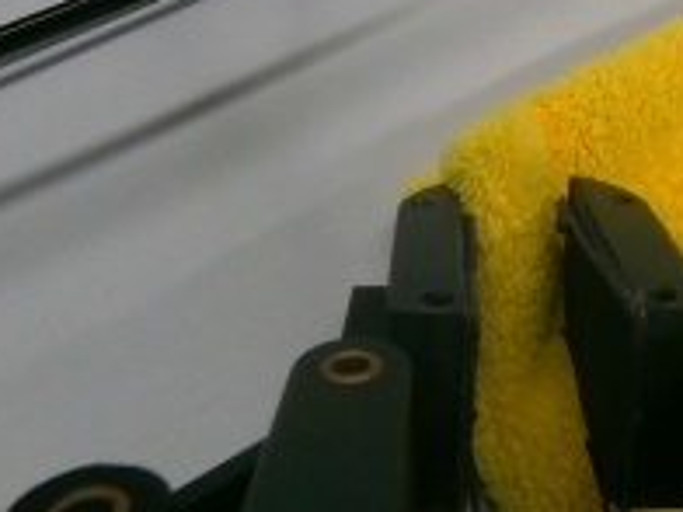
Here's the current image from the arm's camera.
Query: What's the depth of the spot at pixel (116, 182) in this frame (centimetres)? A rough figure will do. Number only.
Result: 12
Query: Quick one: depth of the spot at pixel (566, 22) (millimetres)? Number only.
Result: 133
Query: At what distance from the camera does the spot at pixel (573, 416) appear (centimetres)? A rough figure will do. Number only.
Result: 9
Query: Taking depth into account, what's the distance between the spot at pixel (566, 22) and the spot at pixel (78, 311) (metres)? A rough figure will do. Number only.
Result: 0.10
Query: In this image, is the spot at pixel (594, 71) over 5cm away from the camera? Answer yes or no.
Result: Yes
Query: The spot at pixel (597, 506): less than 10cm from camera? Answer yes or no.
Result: Yes
